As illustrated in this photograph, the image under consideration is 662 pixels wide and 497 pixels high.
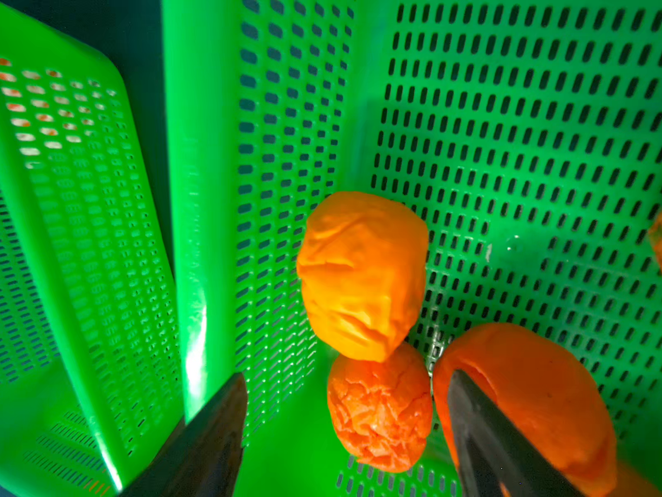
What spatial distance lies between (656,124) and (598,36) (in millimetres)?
45

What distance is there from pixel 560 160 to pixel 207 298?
6.78 inches

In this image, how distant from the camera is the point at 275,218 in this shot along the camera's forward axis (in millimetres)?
127

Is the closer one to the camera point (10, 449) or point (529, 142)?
point (529, 142)

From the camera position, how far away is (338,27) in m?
0.125

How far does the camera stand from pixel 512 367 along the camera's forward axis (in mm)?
122

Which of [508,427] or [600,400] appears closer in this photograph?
[508,427]

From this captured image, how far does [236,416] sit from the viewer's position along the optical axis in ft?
0.302

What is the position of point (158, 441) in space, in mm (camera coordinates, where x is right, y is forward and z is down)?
(-131, 224, 135)

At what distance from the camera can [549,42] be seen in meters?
0.118

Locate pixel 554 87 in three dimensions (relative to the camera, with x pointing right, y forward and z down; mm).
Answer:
(104, 122, -70)

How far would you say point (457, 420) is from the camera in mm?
87

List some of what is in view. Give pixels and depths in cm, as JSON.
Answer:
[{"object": "bare orange", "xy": [380, 409], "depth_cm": 14.4}]

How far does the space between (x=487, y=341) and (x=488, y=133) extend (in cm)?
9.7

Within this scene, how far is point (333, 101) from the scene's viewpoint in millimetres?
138

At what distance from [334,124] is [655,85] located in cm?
14.2

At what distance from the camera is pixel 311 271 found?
0.406 ft

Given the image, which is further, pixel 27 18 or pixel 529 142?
pixel 27 18
